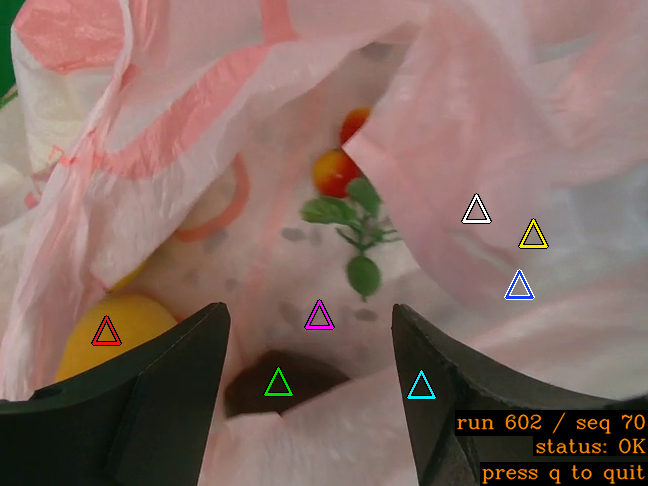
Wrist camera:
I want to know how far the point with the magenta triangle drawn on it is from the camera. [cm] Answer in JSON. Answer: {"estimate_cm": 24.7}
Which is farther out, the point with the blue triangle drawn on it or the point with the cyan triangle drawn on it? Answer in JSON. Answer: {"estimate": "point with the blue triangle drawn on it"}
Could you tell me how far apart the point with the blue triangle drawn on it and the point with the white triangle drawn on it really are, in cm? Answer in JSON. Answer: {"estimate_cm": 5.6}
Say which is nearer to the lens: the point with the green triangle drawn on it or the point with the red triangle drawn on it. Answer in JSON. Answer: {"estimate": "point with the red triangle drawn on it"}
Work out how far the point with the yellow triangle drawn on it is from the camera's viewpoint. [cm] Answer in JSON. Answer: {"estimate_cm": 21.7}
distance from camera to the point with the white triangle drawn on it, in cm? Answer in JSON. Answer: {"estimate_cm": 21.1}
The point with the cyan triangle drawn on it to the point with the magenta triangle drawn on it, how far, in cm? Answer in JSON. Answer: {"estimate_cm": 14.7}
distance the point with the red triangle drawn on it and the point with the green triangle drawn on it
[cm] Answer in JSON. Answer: {"estimate_cm": 10.1}
